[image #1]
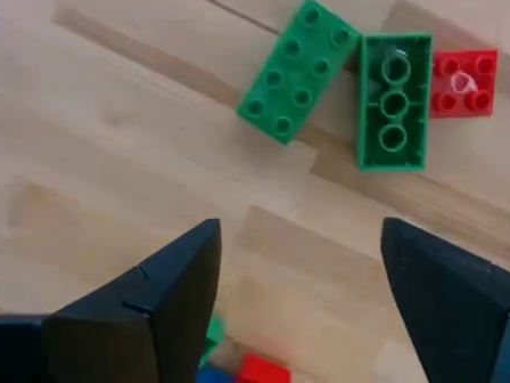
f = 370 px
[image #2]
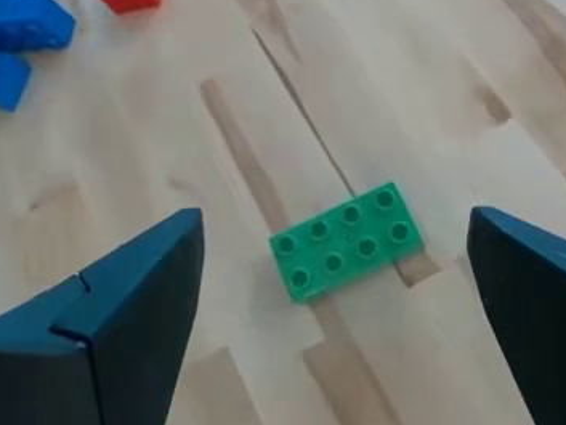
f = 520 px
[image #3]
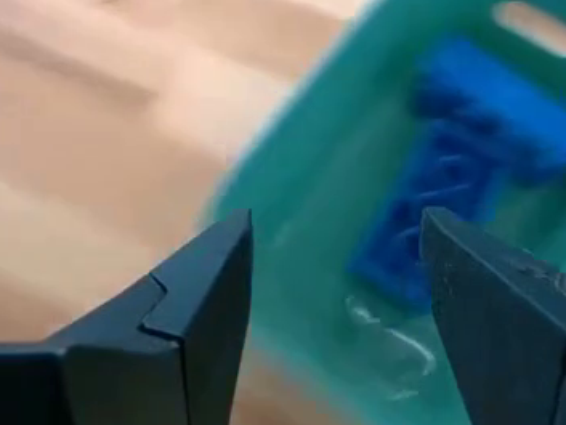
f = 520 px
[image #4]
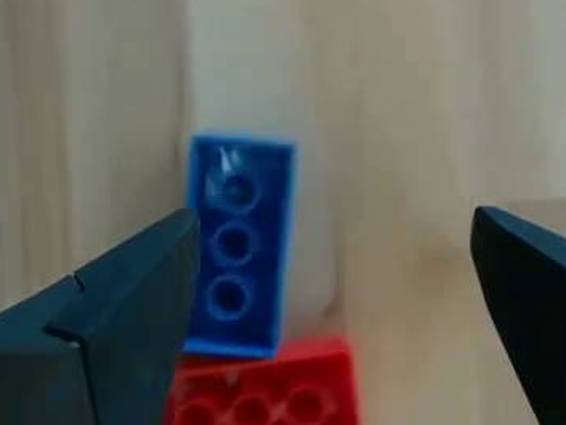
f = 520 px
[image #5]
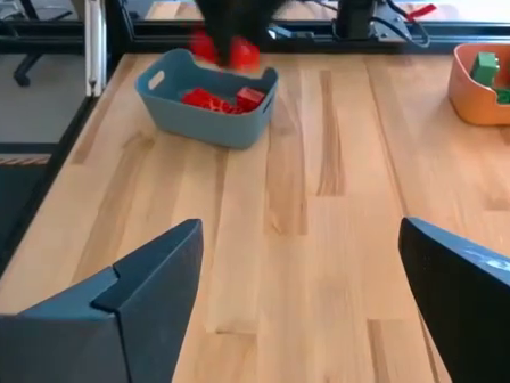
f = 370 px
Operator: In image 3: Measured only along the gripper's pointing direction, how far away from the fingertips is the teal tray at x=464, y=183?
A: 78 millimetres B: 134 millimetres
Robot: A
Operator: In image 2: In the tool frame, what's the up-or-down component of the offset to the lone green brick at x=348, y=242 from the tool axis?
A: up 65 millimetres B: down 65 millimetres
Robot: B
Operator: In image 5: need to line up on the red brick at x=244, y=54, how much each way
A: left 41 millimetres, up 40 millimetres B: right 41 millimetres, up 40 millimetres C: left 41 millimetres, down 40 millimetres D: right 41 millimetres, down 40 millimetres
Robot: A
